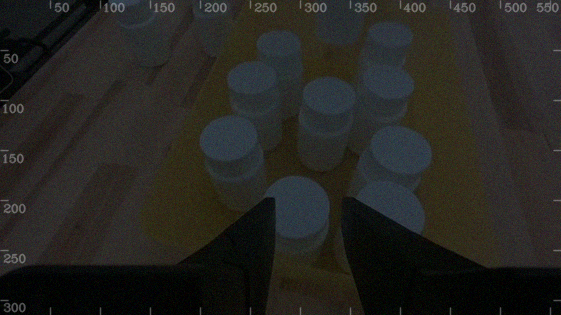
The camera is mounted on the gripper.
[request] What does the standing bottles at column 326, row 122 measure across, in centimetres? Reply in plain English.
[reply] My estimate is 3.8 centimetres.
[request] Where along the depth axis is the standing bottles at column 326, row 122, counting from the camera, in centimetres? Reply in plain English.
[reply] The standing bottles at column 326, row 122 sits about 19.1 centimetres away.
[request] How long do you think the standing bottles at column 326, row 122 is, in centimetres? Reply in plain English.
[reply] Somewhere around 7.4 centimetres.
